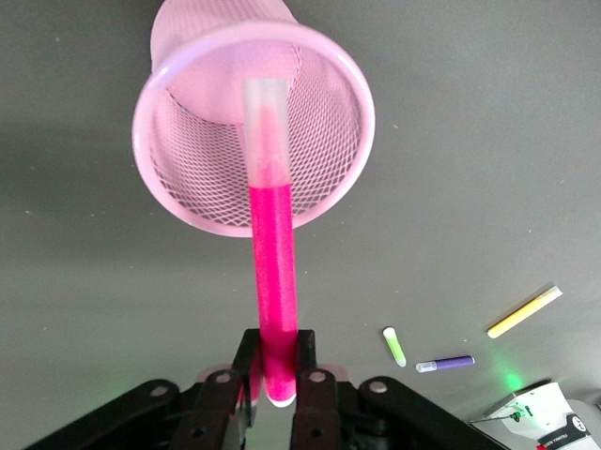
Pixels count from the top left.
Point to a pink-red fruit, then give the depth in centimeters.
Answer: No pink-red fruit in view.
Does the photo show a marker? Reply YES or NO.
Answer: YES.
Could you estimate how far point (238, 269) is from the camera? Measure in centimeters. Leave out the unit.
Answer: 32.7
